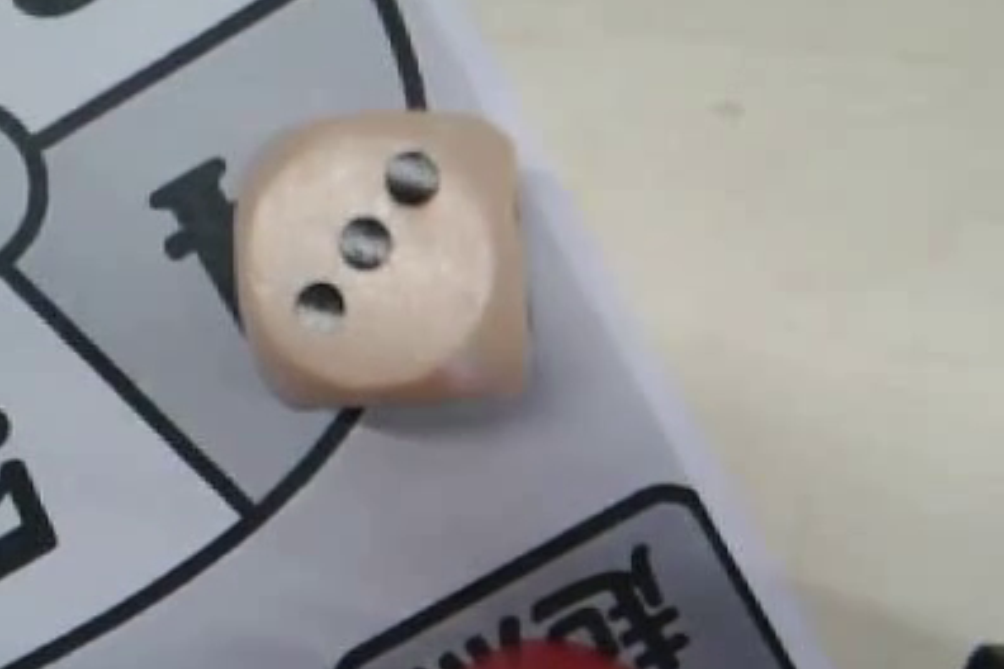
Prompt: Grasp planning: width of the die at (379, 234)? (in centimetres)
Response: 3.0 centimetres

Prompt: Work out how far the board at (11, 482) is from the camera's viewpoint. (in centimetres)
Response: 16.3 centimetres

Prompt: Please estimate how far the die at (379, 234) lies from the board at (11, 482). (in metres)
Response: 0.066 metres

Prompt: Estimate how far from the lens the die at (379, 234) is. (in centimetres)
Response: 13.0 centimetres

